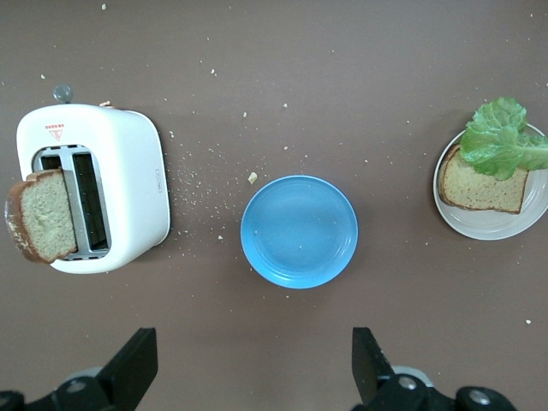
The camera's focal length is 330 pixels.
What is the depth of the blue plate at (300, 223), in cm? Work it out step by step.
Real size ≈ 19.8 cm
Edge pixels: (241, 232), (357, 232)
Apparent size = 357 - 241 = 116 px
Depth = focal length × real size / apparent size = 330 × 19.8 / 116 = 56.3 cm
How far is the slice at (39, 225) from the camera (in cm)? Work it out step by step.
Real size ≈ 10.5 cm
Edge pixels: (30, 174), (46, 263)
Apparent size = √((46 - 30)² + (263 - 174)²) = 90 px
Depth = focal length × real size / apparent size = 330 × 10.5 / 90 = 38.5 cm
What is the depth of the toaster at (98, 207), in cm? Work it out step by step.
Real size ≈ 21.3 cm
Edge pixels: (82, 105), (109, 269)
Apparent size = √((109 - 82)² + (269 - 105)²) = 166 px
Depth = focal length × real size / apparent size = 330 × 21.3 / 166 = 42.3 cm
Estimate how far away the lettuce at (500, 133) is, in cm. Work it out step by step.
Real size ≈ 11.8 cm
Edge pixels: (491, 102), (512, 175)
Apparent size = √((512 - 491)² + (175 - 102)²) = 76 px
Depth = focal length × real size / apparent size = 330 × 11.8 / 76 = 51.2 cm
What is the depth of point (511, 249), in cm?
57.6
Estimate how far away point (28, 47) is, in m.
0.546
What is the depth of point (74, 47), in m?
0.543
